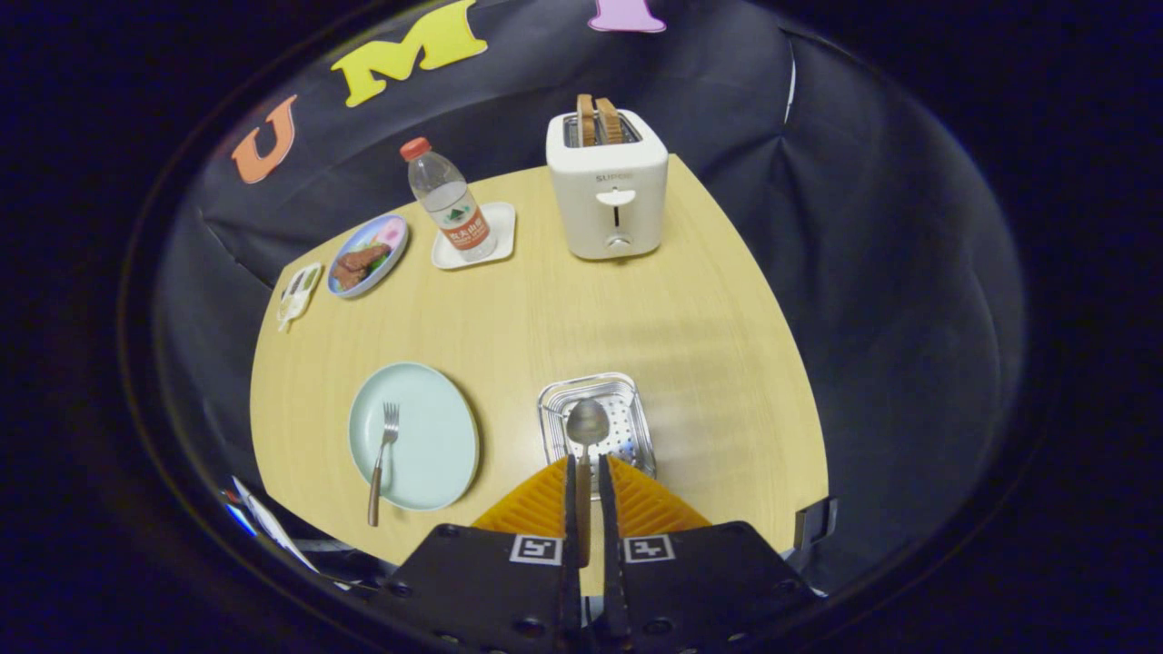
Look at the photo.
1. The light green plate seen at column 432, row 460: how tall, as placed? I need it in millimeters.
18 millimeters
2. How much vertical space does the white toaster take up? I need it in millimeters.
177 millimeters
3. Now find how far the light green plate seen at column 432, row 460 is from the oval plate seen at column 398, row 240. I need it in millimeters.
433 millimeters
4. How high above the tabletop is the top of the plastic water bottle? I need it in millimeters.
228 millimeters
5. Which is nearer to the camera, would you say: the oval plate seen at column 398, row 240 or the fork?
the fork
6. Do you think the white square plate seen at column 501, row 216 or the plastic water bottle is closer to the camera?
the plastic water bottle
